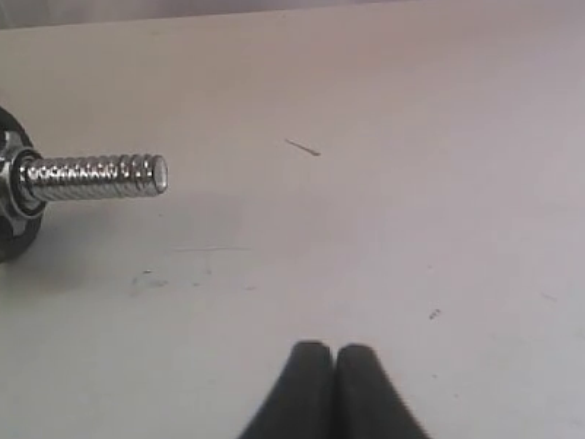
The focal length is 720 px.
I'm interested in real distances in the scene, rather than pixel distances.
Between the spot at <270, 76> and the spot at <279, 56>, how far is it? I'd say 3.9 centimeters.
How far is the spot at <308, 231> away from the spot at <578, 22>? Straight line: 33.7 centimeters.
depth from camera for the spot at <229, 210> It's roughly 46.4 centimeters from the lens.
What's the z-distance of the spot at <279, 56> from the camera? That's 64.3 centimeters.
Tell me the distance from the viewpoint to the spot at <45, 78>. About 66.6 centimeters.
